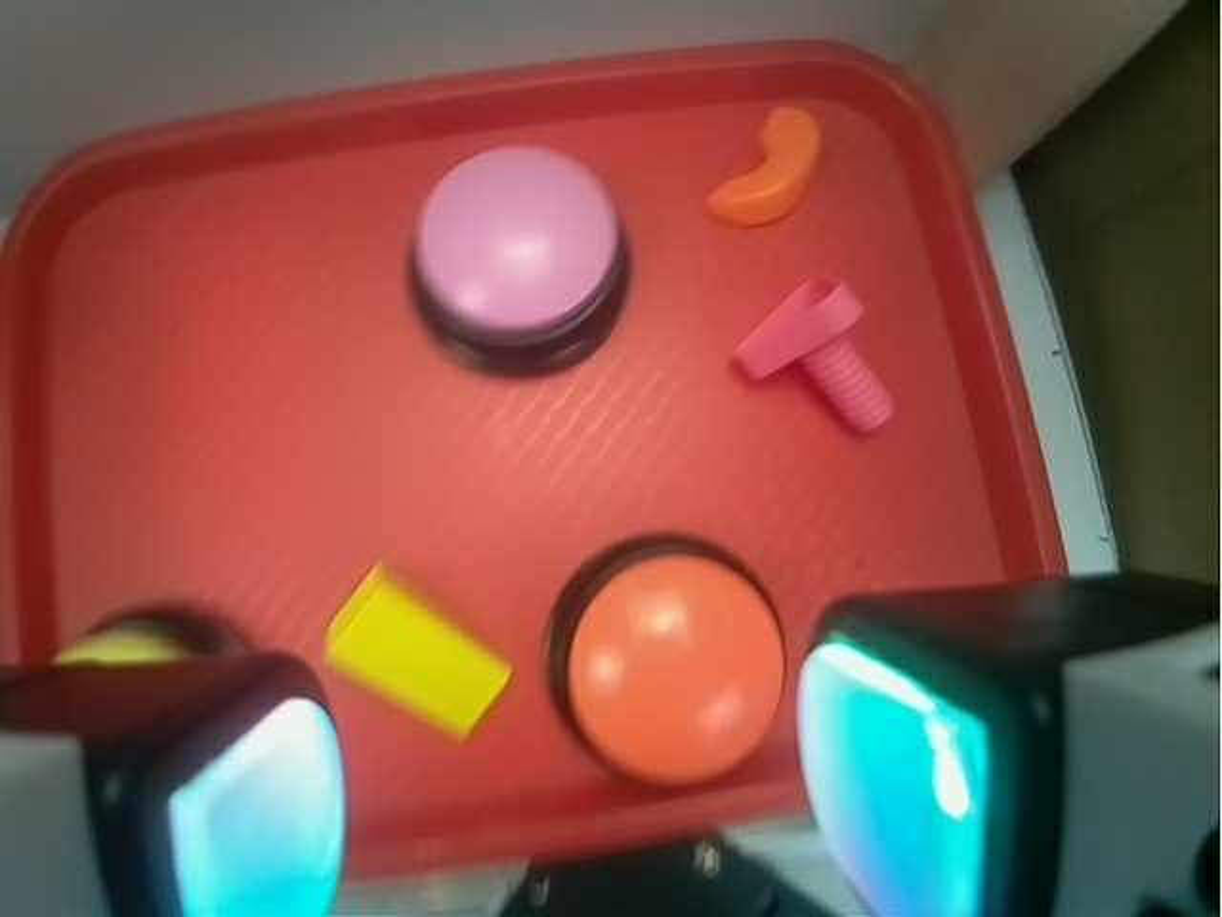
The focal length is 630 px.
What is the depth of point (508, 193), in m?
0.229
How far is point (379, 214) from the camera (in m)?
0.259
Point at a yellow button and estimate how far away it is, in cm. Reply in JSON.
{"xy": [121, 640], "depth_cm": 20.6}
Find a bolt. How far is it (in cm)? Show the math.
Position in the image: (820, 348)
Edge pixels: (776, 308), (886, 419)
Span in the image = sqrt((886 - 776)^2 + (419 - 308)^2) = 156 px
Real span: about 6.2 cm
Depth = focal length * real span / span in the image = 630 * 6.2 / 156 = 25.0 cm
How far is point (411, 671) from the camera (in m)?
0.222
